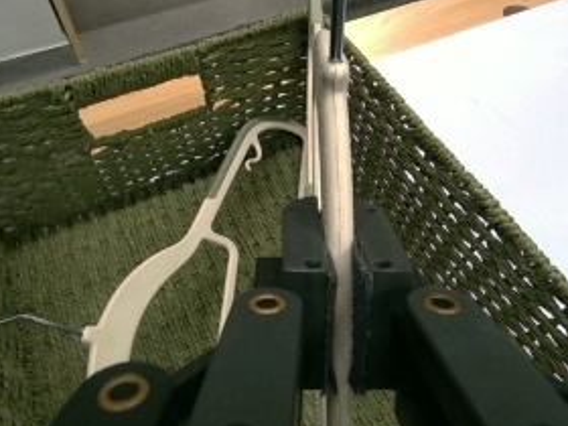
Operator: Compared to the spot at pixel (262, 126), how much farther from the lens is the spot at pixel (498, 153)?
Robot: Just about 55 millimeters.
Operator: Between the spot at pixel (147, 151) and the spot at pixel (262, 126), how far is it?
Robot: Approximately 88 millimeters.
Operator: Determine the distance from the spot at pixel (498, 153) to the spot at pixel (31, 388).
Robot: Looks like 398 millimeters.
